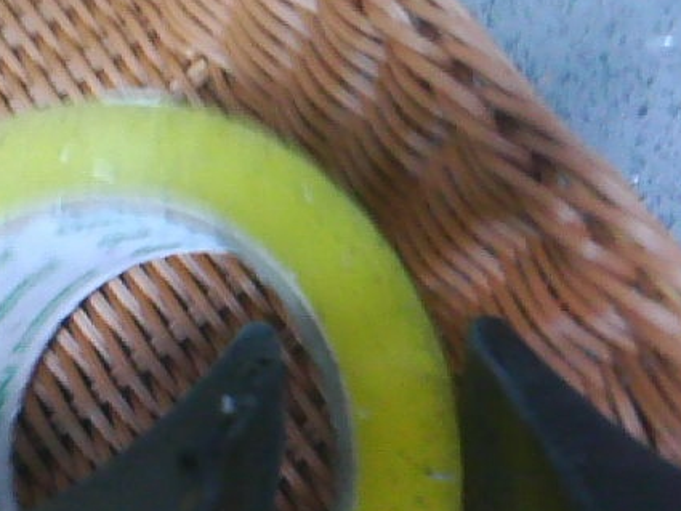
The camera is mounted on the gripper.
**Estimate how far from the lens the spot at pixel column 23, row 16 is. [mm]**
202

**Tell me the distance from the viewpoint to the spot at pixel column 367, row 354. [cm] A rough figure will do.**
12

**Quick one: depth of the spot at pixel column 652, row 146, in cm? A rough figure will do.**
20

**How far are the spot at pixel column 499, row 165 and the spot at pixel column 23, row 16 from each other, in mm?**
137

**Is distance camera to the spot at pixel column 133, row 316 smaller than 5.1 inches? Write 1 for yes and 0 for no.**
0

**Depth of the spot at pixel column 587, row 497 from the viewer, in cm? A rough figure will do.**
7

